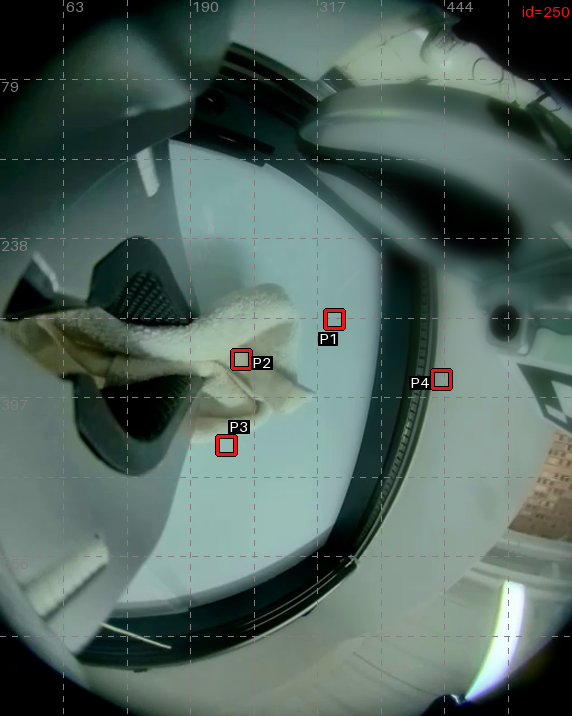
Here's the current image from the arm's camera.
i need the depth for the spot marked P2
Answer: roughly 11.5 cm
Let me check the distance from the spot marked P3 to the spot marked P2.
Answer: roughly 9.1 cm
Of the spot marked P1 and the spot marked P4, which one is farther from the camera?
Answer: the spot marked P4
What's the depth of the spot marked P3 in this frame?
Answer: roughly 14.5 cm
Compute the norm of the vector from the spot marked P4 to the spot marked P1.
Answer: roughly 27.5 cm
